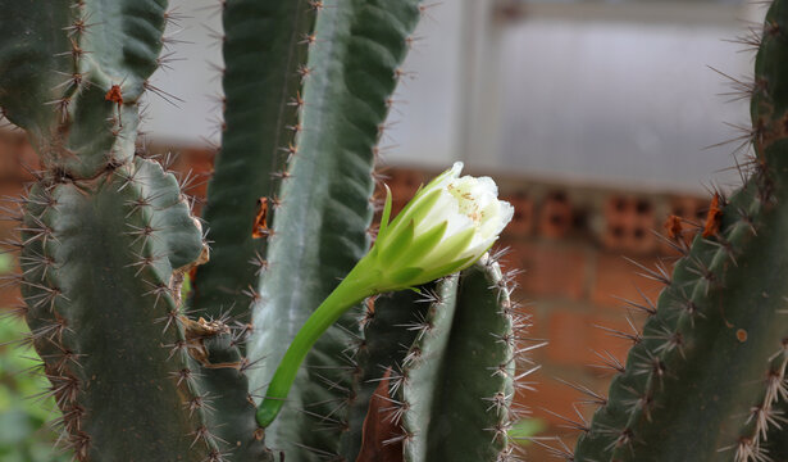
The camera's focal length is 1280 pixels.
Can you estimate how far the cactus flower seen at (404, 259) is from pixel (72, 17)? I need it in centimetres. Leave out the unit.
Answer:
19.7
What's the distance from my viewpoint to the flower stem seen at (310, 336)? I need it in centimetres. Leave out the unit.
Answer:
62.6
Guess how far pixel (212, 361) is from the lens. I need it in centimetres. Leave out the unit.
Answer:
63.0
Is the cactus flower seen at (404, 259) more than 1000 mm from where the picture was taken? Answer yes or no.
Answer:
No.
